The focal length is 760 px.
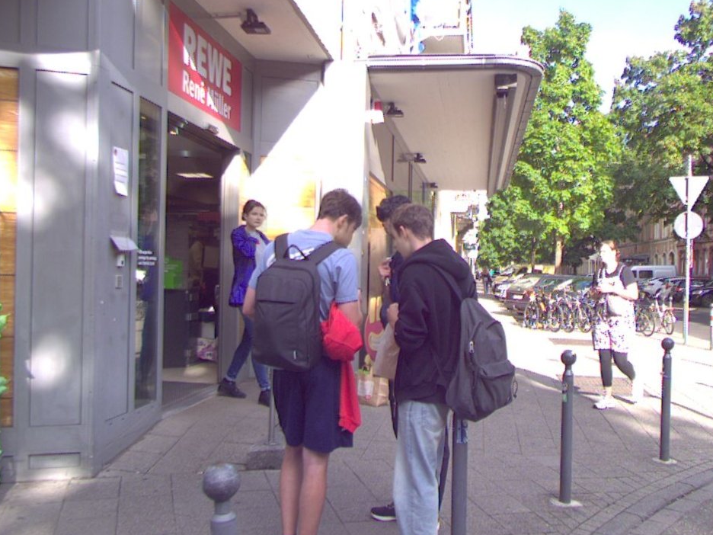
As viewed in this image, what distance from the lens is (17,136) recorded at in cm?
474

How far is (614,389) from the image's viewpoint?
7891 millimetres

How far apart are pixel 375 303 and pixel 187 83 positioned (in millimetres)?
3489

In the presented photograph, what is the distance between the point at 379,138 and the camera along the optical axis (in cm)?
997

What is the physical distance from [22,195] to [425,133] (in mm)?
8562

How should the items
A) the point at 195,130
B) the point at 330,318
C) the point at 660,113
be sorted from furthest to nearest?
the point at 660,113 → the point at 195,130 → the point at 330,318

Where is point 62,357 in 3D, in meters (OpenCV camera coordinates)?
(-1.82, 0.54, 4.78)

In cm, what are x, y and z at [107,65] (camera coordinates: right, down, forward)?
(-159, -124, 492)

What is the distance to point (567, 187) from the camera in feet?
111

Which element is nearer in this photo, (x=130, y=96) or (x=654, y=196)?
(x=130, y=96)

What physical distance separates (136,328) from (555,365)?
7.11m

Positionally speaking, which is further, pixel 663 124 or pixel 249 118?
pixel 663 124

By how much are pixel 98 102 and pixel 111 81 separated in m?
0.20

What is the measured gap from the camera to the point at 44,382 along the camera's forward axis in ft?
15.6

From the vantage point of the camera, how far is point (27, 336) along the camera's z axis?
475 centimetres

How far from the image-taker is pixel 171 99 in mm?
5931

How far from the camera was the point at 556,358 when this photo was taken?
11890 millimetres

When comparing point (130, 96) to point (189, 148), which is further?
point (189, 148)

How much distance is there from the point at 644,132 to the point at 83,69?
41.4 m

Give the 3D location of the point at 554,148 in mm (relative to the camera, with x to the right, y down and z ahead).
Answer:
(8802, -5101, 33315)

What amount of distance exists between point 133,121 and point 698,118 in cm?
4789

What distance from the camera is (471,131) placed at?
1230cm

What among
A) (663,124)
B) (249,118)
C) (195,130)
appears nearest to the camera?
(195,130)
